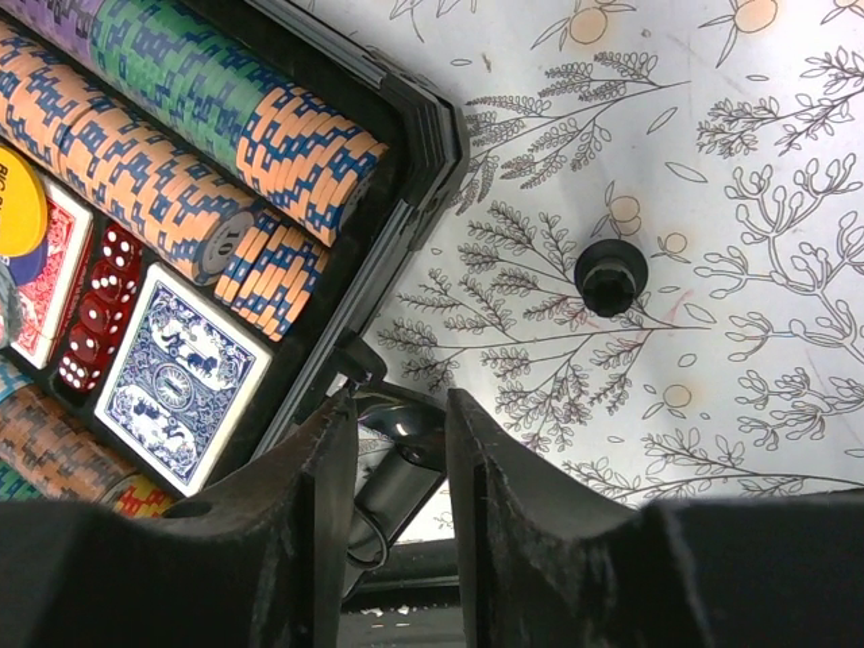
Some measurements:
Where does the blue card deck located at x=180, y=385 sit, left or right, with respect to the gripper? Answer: left
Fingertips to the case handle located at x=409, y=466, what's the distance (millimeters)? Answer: 88 millimeters
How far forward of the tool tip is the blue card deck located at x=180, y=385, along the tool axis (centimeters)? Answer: 6.1 centimeters
